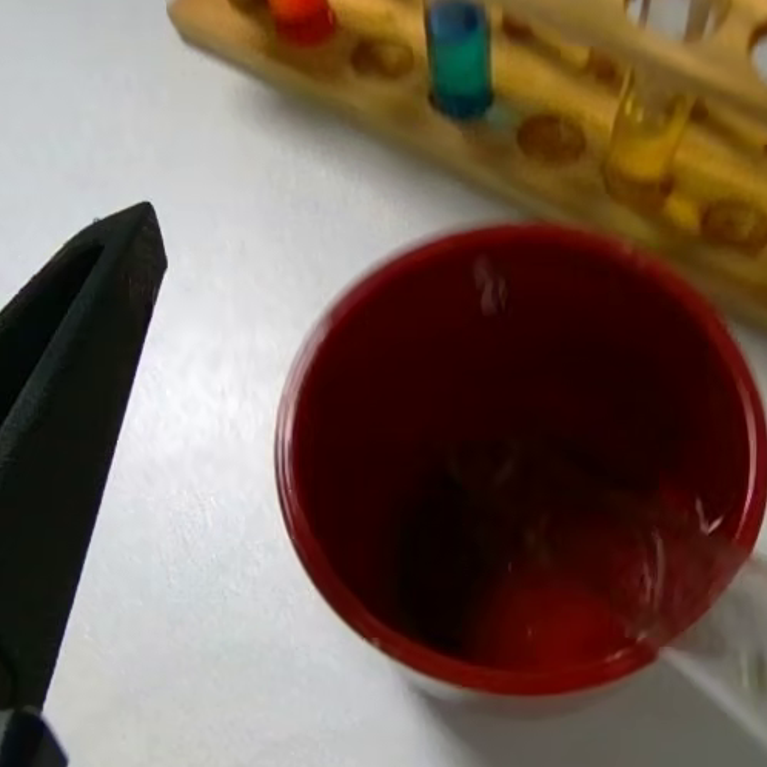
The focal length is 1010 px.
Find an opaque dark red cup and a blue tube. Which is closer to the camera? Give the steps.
Opaque dark red cup: pixel (519, 342), depth ≈ 20.9 cm
Blue tube: pixel (452, 57), depth ≈ 27.4 cm
Depths: 20.9 < 27.4
Answer: opaque dark red cup
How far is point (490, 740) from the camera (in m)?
0.225
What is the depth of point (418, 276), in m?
0.185
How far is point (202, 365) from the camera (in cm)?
27.3
